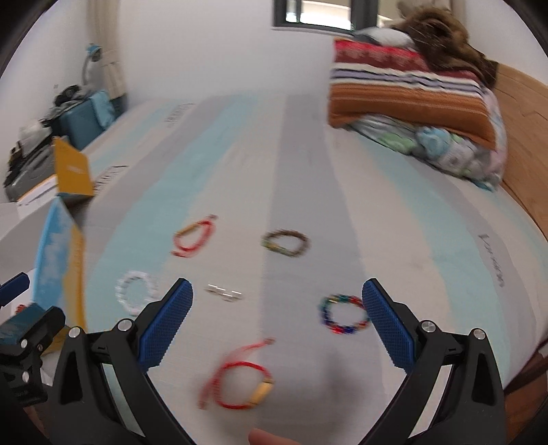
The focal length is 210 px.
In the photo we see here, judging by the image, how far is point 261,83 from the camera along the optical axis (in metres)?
0.97

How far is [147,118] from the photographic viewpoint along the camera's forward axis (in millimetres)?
825

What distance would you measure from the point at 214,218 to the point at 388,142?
672 mm

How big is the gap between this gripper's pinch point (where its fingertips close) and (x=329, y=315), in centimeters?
15.3

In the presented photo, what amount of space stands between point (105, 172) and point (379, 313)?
0.78 m

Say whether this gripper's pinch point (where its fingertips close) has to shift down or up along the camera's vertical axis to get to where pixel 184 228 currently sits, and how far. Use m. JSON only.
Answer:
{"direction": "up", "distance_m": 0.027}

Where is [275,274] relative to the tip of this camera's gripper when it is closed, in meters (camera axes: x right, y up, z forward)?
(-0.007, -0.034, 0.155)

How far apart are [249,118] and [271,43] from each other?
0.53 metres

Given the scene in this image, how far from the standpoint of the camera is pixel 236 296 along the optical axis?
25.6 cm

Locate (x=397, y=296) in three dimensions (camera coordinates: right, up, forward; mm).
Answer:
(170, -106, 260)

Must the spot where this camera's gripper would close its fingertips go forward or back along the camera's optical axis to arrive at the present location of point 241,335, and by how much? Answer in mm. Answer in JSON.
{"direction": "forward", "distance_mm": 92}

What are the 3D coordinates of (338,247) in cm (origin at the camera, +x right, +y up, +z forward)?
(9.3, -3.8, 32.4)

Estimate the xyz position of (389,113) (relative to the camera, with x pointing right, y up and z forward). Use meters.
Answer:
(0.388, 0.387, 0.601)

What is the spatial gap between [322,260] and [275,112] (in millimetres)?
746

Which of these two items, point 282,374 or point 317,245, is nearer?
point 282,374

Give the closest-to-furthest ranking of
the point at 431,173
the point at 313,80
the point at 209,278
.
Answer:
1. the point at 209,278
2. the point at 431,173
3. the point at 313,80

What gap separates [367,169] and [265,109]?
1.837 ft

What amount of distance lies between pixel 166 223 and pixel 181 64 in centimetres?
110.3

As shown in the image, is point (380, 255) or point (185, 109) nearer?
point (380, 255)

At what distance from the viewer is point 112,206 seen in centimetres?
37.8

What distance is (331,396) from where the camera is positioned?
171 millimetres

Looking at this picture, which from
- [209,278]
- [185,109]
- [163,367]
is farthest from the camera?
[185,109]

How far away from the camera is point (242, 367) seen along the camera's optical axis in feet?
0.64

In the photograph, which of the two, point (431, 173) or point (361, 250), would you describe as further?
point (431, 173)

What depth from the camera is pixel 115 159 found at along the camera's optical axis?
567mm

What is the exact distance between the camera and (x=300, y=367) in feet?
0.65

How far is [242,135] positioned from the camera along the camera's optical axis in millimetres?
659
